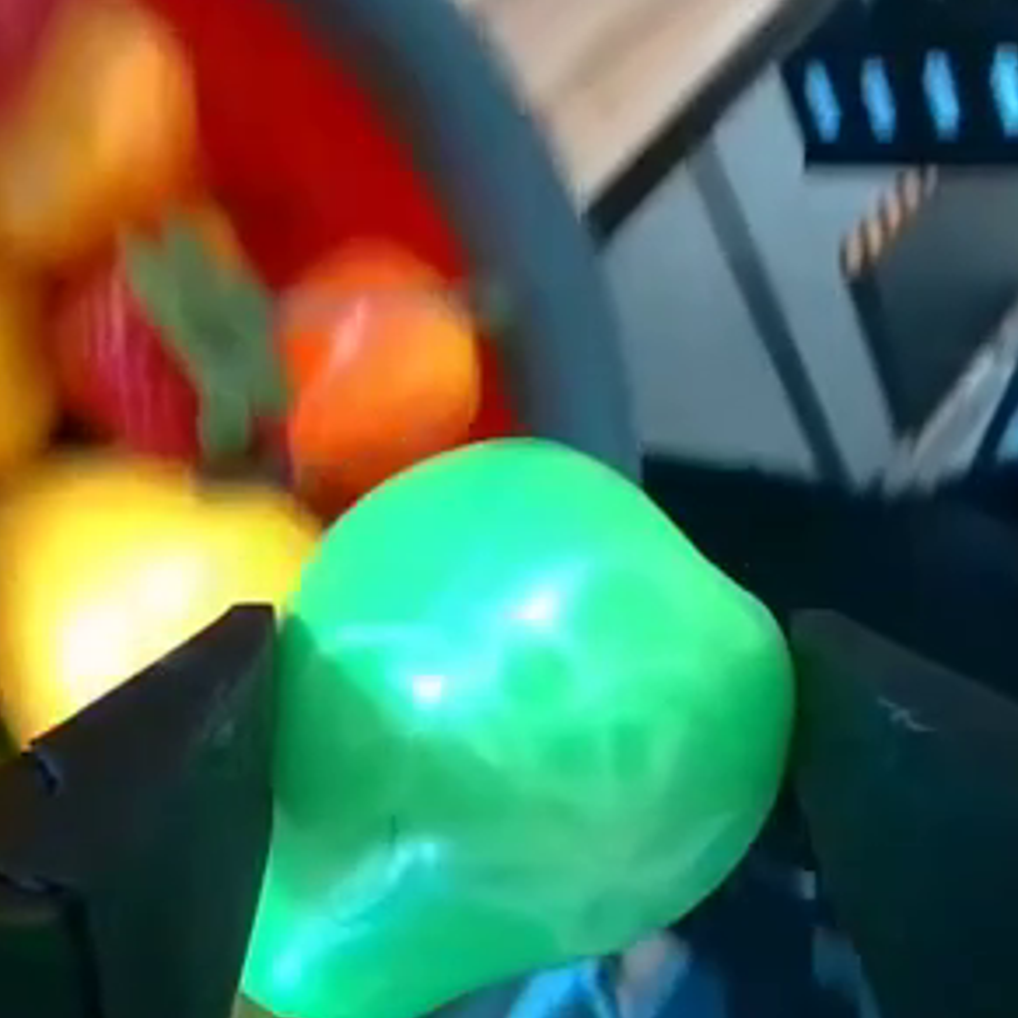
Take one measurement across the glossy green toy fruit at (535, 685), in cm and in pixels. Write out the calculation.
Physical size ~ 4.7 cm
Endpoints: (504, 977), (561, 448)
Apparent size = sqrt((561 - 504)**2 + (977 - 448)**2) = 532 px
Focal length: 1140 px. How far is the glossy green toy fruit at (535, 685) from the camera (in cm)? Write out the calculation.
Depth = focal length * physical size / apparent size = 1140 * 4.7 / 532 = 10.1 cm
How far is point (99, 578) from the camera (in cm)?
12.9
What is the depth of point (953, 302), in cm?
233.0
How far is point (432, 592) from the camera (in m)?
0.097
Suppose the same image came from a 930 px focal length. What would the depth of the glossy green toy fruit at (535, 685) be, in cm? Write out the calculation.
Depth = focal length * physical size / apparent size = 930 * 4.7 / 532 = 8.2 cm
